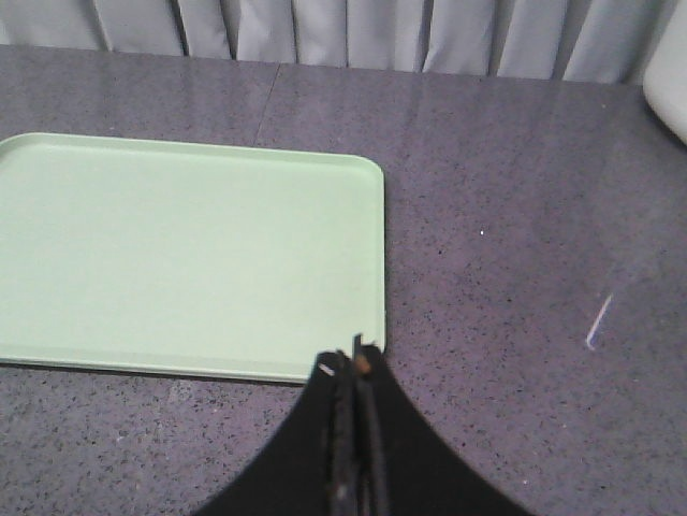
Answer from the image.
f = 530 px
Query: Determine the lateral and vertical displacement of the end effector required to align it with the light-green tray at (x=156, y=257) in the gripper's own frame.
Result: left by 15.1 cm, down by 8.5 cm
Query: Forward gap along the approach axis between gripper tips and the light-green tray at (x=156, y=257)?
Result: 29.0 cm
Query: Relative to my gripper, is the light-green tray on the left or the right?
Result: left
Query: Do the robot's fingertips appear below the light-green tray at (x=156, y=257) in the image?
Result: yes
